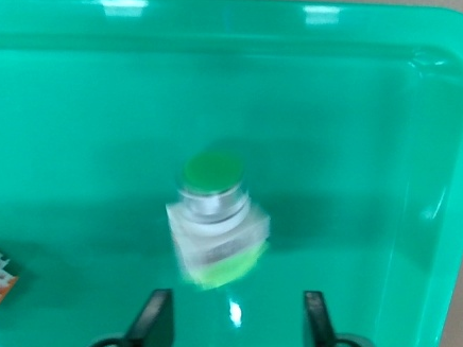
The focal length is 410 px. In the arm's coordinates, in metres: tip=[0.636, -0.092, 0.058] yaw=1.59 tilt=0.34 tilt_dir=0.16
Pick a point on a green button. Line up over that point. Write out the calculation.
Green button: at (212, 227)
Spot straight below the gripper: (237, 266)
Error right in the picture ≈ -0.010 m
Error up in the picture ≈ 0.019 m
Picture right, in the arm's axes = (cos(yaw), sin(yaw)) = (cos(1.59), sin(1.59)) = (-0.019, 1.000)
Picture up, in the arm's axes = (-sin(yaw), cos(yaw)) = (-1.000, -0.019)
Move = error right × picture right + error up × picture up = -0.010 × (-0.019, 1.000) + 0.019 × (-1.000, -0.019) = (-0.019, -0.010) m
Target = tip + move = (0.636, -0.092) + (-0.019, -0.010) = (0.617, -0.102) m
Distance to move = √((-0.019)² + (-0.010)²) = 0.021 m
Lined up before the move (within 0.02 m)? 0.021 ≥ 0.02, so no
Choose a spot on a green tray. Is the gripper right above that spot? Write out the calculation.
Green tray: at (48, 87)
Spot straight below the gripper: (237, 266)
Error right in the picture ≈ -0.084 m
Error up in the picture ≈ 0.078 m
Picture right, in the arm's axes = (cos(yaw), sin(yaw)) = (cos(1.59), sin(1.59)) = (-0.019, 1.000)
Picture up, in the arm's axes = (-sin(yaw), cos(yaw)) = (-1.000, -0.019)
Move = error right × picture right + error up × picture up = -0.084 × (-0.019, 1.000) + 0.078 × (-1.000, -0.019) = (-0.076, -0.085) m
Target = tip + move = (0.636, -0.092) + (-0.076, -0.085) = (0.560, -0.177) m
Distance to move = √((-0.076)² + (-0.085)²) = 0.114 m
Lined up (within 0.02 m)? 0.114 ≥ 0.02, so no
